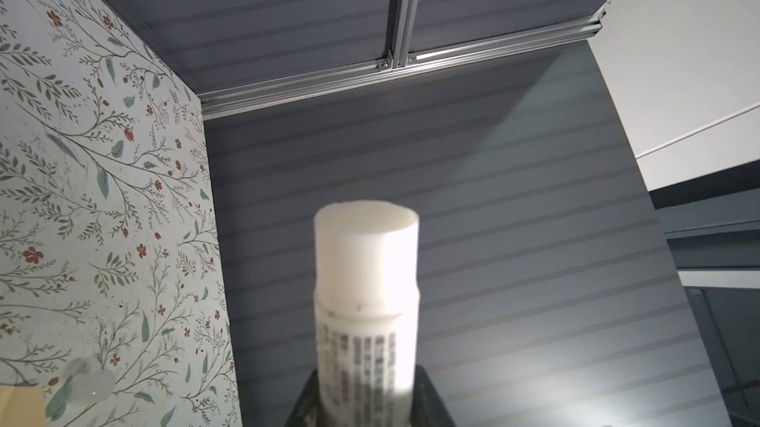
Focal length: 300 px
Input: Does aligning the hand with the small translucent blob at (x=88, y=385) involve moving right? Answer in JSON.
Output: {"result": false}
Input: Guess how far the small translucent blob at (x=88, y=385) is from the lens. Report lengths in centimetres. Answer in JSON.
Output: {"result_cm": 28.2}
